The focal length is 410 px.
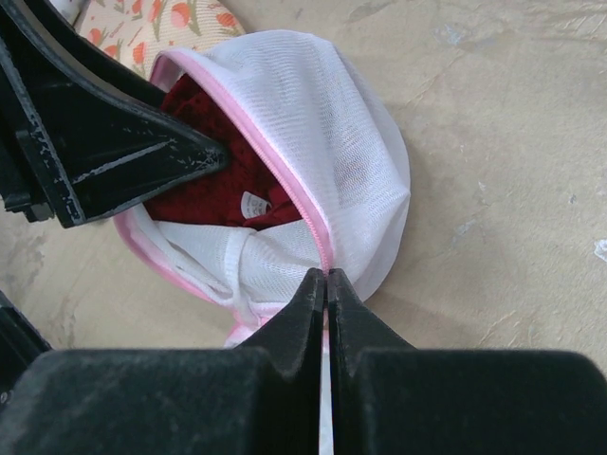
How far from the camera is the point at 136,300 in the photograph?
1.206ft

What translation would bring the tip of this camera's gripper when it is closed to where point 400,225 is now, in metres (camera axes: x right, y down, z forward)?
(0.036, -0.019, 0.037)

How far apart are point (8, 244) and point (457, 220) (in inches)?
21.46

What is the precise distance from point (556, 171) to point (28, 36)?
238mm

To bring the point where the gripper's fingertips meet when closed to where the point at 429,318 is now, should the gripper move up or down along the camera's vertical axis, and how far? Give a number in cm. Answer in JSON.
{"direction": "down", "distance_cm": 3.3}

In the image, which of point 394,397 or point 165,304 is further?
point 165,304

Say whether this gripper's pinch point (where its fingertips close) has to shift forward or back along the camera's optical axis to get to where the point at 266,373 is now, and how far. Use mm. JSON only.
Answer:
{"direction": "back", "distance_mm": 112}

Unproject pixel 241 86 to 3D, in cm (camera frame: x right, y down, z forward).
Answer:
(-2.4, -5.5, 16.3)

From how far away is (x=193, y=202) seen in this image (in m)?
0.222

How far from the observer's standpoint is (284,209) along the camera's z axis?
0.662 ft

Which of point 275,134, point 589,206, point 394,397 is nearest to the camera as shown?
point 394,397

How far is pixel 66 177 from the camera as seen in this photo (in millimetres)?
181

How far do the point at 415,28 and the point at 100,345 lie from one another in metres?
0.371

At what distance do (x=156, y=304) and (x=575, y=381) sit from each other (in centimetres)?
35.6

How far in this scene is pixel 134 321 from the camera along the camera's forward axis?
36.2 cm

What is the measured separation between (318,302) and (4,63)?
0.463ft

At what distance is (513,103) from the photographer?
228 millimetres

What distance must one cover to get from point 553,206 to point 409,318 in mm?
97

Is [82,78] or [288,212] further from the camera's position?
[288,212]

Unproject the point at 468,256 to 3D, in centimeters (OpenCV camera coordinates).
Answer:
(9.1, 1.6, 22.1)

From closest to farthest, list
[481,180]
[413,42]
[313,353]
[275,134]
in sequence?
[313,353], [275,134], [481,180], [413,42]

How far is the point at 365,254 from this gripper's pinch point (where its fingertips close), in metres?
0.022

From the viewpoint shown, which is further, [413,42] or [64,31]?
[413,42]

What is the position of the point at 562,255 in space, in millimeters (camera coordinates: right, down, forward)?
(129, 14, 196)

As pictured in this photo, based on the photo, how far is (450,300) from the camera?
0.221 metres

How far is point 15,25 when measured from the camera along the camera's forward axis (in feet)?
0.495

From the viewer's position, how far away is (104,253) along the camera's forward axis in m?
0.412
